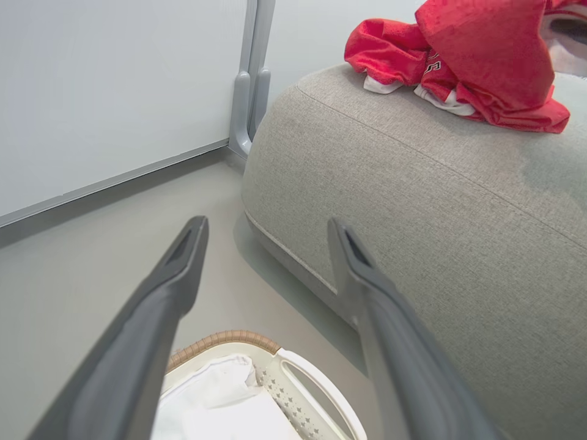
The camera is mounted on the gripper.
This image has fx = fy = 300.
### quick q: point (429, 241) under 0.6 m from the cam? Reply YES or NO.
YES.

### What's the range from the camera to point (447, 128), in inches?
Around 13.2 in.

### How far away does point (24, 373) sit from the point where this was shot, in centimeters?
Around 34.4 cm.

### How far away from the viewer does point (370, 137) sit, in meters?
Around 0.342 m.

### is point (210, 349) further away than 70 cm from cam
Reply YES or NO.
NO.

